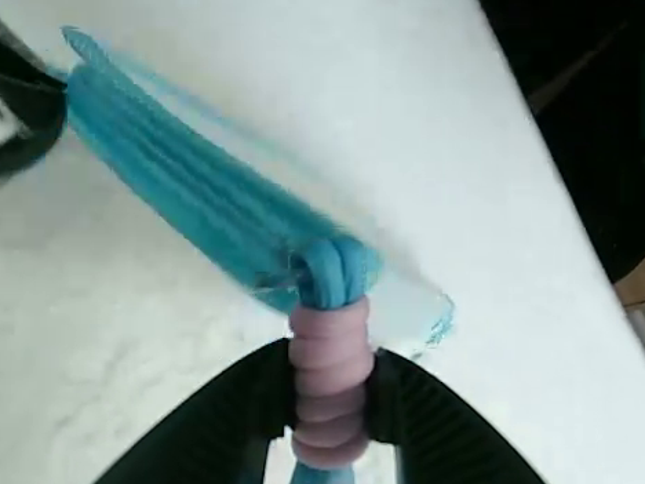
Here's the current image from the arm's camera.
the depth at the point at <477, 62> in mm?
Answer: 445 millimeters
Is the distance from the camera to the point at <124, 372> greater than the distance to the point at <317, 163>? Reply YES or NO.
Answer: NO
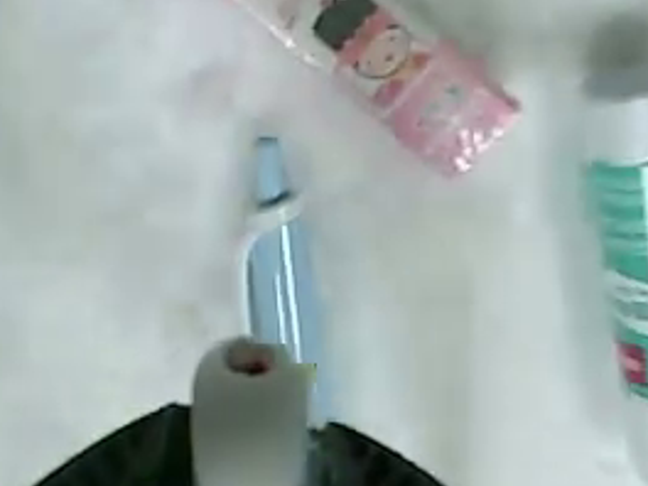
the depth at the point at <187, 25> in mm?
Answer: 198 millimeters
